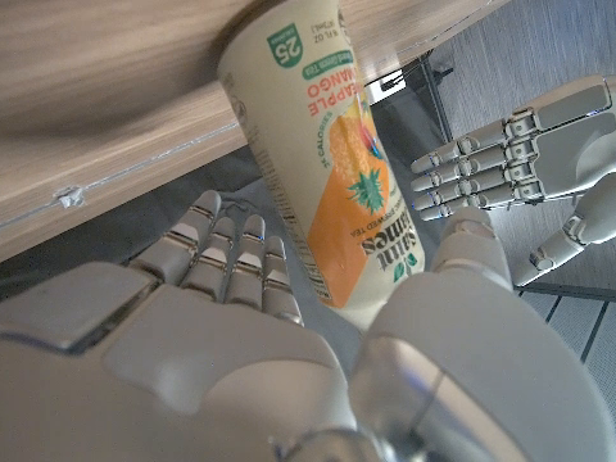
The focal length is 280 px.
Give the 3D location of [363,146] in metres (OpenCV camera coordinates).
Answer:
(0.023, -0.033, 0.125)

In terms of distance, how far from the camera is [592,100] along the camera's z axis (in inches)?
10.08

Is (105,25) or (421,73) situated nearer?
(105,25)

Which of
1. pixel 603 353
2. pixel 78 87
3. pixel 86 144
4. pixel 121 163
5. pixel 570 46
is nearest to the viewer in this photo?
pixel 78 87

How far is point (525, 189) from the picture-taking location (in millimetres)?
303

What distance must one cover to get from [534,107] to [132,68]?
325mm

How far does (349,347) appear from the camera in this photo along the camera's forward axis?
2.487ft

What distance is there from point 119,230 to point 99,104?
422 millimetres

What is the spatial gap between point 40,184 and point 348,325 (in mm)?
703

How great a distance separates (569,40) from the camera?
1267 millimetres

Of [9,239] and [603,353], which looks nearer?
[9,239]

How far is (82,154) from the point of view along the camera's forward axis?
0.527 ft

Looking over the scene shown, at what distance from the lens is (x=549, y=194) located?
0.970 feet

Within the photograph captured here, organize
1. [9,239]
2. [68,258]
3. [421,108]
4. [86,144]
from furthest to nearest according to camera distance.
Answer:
[421,108], [68,258], [9,239], [86,144]

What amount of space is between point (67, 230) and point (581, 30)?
1.790 meters

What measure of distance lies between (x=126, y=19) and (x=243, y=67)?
0.044m

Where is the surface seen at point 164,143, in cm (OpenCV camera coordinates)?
(-12.4, -7.0, 23.7)

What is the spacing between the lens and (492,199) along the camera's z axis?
321 millimetres

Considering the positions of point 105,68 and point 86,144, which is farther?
point 86,144

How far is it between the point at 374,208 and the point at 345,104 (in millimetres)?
42

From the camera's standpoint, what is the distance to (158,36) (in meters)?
0.098

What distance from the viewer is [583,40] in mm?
1247

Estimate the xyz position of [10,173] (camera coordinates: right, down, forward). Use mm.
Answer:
(-151, -27, 132)
